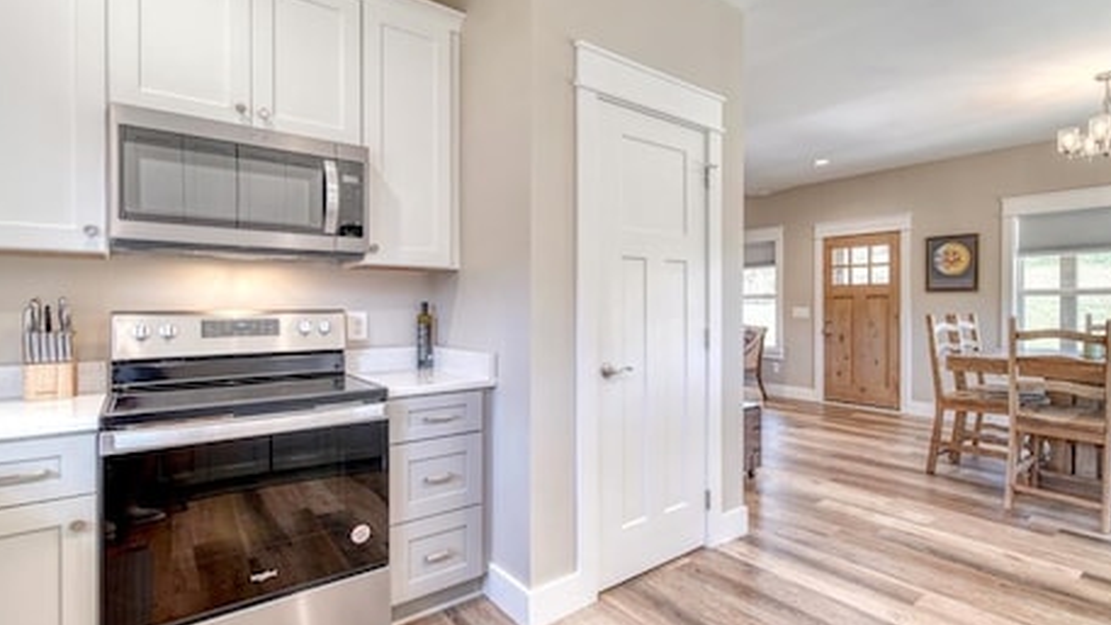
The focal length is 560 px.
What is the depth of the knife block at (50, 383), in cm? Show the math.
Endpoints: (22, 380), (77, 380)
Actual size ≈ 17.2 cm
Size in pixels = 77 − 22 = 55 px
Distance from the camera = focal length × actual size ÷ size in pixels = 560 × 17.2 ÷ 55 = 175.1 cm
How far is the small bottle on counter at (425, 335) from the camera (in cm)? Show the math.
Endpoints: (425, 301), (425, 369)
Actual size ≈ 31.3 cm
Size in pixels = 369 − 301 = 68 px
Distance from the camera = focal length × actual size ÷ size in pixels = 560 × 31.3 ÷ 68 = 257.8 cm
